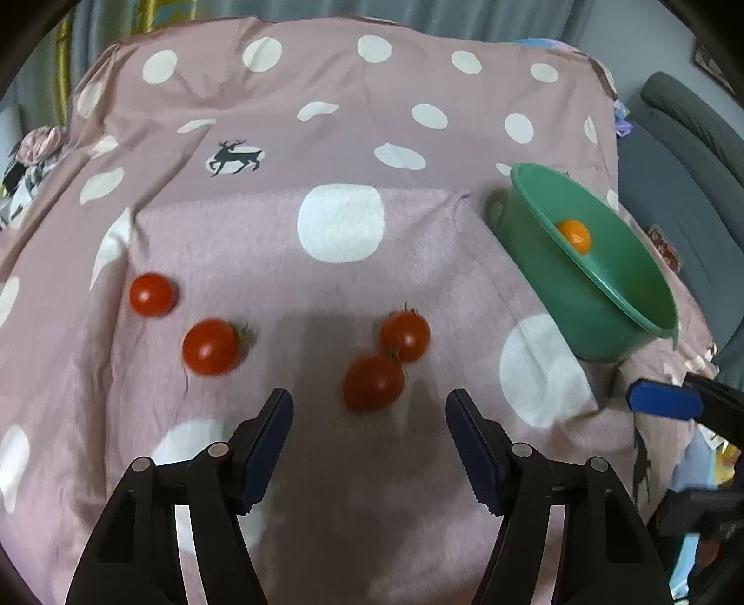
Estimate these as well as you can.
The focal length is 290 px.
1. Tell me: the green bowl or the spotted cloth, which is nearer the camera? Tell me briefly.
Pretty sure it's the green bowl.
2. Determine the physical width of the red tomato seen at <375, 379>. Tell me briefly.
I'd say 2.9 cm.
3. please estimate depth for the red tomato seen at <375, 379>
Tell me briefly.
12.9 cm or so.
